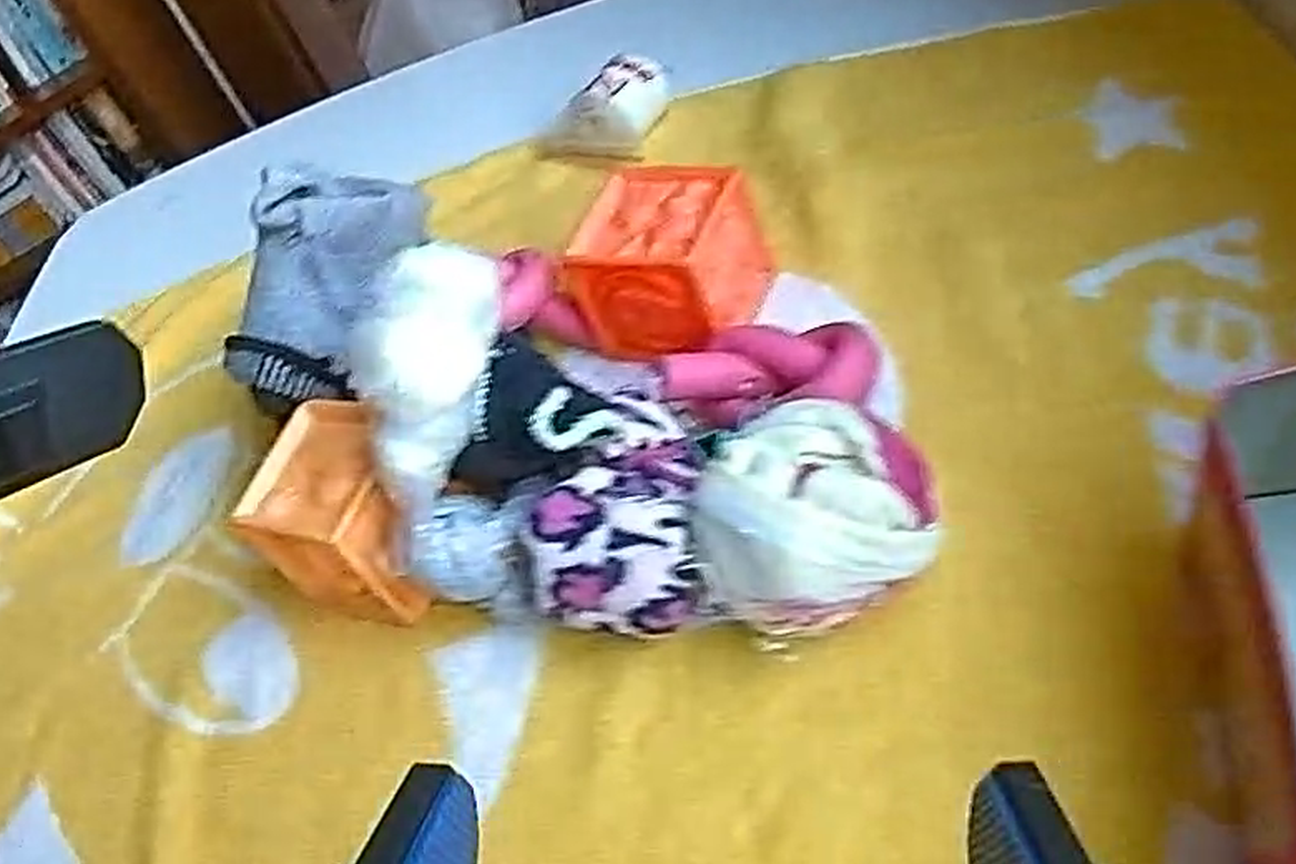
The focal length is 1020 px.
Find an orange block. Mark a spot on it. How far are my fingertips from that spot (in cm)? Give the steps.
Where the fingertips would meet: pixel (728, 800), depth: about 12.9 cm
Orange block: pixel (670, 266), depth: about 32.5 cm
Forward = object depth - fingertip depth = 32.5 - 12.9 = 19.6 cm
Right of the fingertips: about -1.7 cm
Down from the fingertips: about -11.9 cm
Straight-line distance = sqrt(forward^2 + right^2 + down^2) = sqrt(19.6^2 + (-1.7)^2 + (-11.9)^2) = 23.0 cm
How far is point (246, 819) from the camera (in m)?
0.30
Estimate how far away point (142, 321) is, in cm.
50.6
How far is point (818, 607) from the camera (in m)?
0.26
